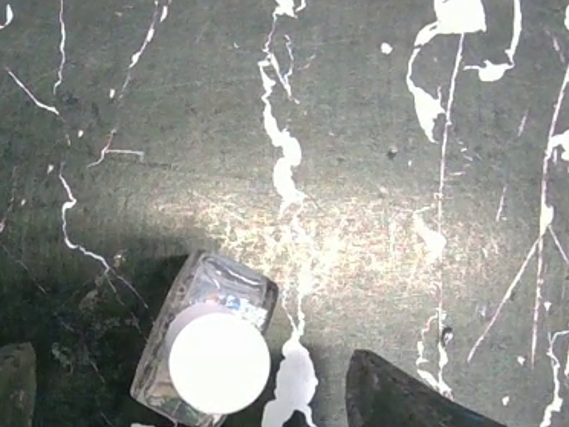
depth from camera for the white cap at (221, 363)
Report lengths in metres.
0.101
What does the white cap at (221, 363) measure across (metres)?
0.015
